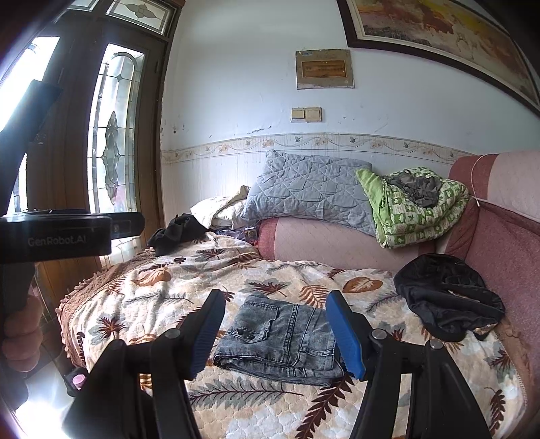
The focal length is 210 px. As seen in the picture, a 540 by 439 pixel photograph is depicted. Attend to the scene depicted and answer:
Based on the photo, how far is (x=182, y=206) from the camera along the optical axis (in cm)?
141.0

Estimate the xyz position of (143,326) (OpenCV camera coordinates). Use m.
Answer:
(-0.327, 0.221, 0.412)

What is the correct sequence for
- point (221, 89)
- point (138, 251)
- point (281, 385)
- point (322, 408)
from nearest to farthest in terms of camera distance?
point (322, 408) < point (281, 385) < point (221, 89) < point (138, 251)

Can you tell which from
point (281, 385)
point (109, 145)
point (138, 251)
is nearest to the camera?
point (281, 385)

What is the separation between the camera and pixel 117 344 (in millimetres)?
65

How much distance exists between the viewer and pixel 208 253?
34.33 inches

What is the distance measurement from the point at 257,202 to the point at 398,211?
0.586 metres

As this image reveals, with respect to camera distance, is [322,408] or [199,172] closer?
[322,408]

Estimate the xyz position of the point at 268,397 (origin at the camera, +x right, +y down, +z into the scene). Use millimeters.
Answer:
(-10, 269, 275)

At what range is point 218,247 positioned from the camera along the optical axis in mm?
939

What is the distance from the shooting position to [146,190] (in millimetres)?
1224

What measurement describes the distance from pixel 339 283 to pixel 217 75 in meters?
1.445

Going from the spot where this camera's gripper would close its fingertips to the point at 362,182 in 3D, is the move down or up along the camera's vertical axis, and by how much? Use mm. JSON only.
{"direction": "up", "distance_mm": 273}

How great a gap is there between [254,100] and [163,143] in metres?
0.741

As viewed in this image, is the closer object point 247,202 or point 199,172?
point 247,202

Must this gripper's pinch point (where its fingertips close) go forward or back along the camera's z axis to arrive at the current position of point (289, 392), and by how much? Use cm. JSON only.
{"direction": "forward", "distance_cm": 15.7}

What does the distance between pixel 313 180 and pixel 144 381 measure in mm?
909

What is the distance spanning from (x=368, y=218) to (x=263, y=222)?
18.38 inches

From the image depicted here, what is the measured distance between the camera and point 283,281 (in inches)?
27.30

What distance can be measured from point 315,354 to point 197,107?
152.4 cm

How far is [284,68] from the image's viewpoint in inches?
36.53

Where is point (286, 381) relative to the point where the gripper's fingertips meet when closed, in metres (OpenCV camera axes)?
(0.021, 0.220, 0.178)

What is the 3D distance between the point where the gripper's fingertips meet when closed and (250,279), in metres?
0.597

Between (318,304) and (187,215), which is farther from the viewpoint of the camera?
(187,215)

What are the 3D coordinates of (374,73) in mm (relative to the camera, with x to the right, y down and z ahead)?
(561, -921, 779)

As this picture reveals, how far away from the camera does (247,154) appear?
1157mm

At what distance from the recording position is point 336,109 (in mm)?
925
